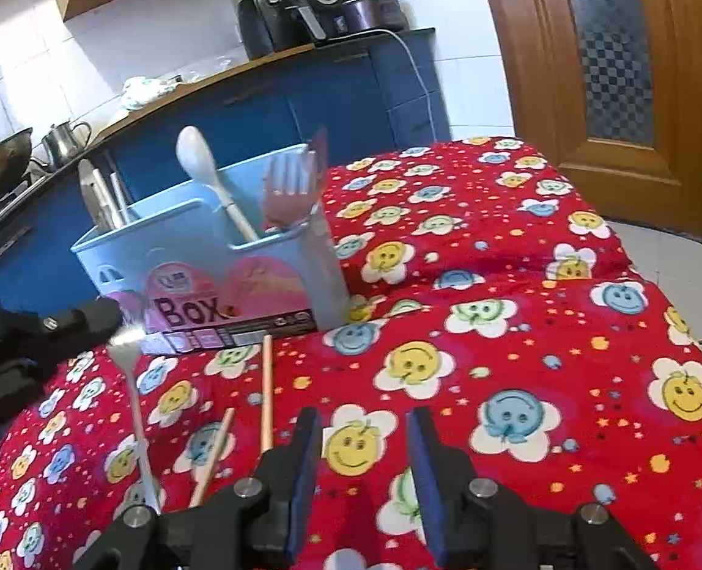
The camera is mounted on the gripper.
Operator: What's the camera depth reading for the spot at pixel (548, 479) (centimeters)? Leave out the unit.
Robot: 11.6
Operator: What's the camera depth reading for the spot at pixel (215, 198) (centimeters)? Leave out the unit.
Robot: 25.8
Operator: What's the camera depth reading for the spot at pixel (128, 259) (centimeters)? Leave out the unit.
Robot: 22.1
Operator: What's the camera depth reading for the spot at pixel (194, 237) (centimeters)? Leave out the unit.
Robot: 20.6
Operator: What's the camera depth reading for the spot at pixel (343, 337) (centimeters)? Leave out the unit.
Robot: 22.2
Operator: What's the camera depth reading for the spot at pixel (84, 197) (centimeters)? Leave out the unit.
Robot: 25.7
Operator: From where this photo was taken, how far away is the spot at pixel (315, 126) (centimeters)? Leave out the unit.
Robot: 97.5
